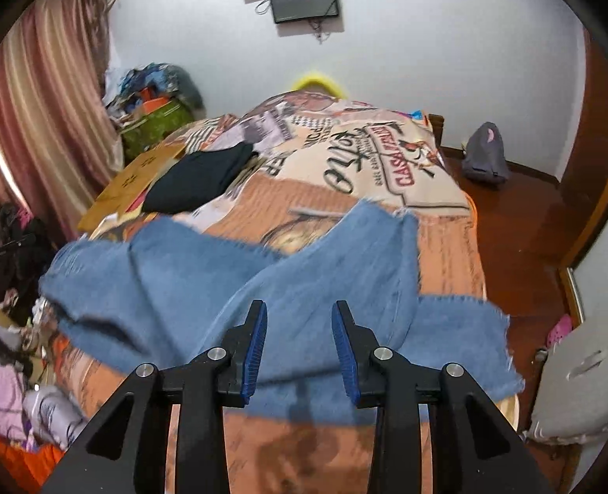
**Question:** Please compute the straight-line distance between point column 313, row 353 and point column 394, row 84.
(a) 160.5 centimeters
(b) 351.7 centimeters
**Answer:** (a)

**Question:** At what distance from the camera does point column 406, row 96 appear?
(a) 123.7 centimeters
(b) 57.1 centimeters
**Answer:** (a)

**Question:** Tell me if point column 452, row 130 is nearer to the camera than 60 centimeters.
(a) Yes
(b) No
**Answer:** (b)

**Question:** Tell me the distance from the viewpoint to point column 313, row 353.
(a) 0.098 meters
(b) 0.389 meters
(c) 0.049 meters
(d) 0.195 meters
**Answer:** (d)

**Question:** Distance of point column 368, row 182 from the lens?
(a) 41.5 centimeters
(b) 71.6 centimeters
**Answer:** (a)

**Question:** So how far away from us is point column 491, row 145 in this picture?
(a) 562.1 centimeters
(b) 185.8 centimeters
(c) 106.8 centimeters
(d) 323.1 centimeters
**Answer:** (c)

